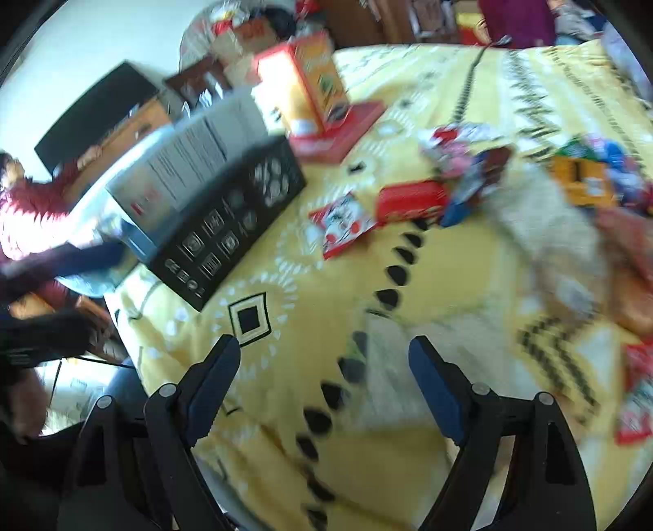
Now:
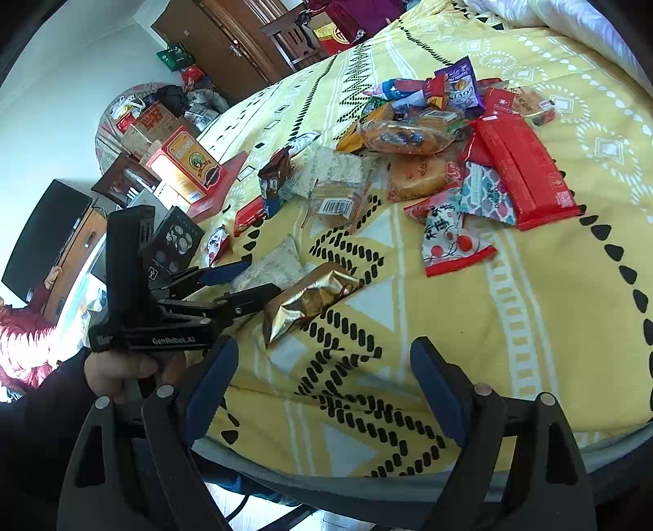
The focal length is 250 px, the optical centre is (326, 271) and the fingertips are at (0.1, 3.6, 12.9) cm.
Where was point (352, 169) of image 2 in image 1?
[583, 240]
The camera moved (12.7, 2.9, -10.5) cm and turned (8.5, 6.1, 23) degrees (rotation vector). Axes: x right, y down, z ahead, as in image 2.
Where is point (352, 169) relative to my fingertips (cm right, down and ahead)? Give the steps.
Match in image 1: (583, 240)
Lens distortion: too large to triangulate
Depth ≈ 23.3 cm
Right of the camera ≈ 2.7 cm
Down from the camera ≈ -10.2 cm
From the fingertips = (right, down, depth) − fingertips = (2.7, -10.2, 23.3) − (0.1, 3.6, 12.9) = (2.6, -13.8, 10.4) cm
Between the fingers? no
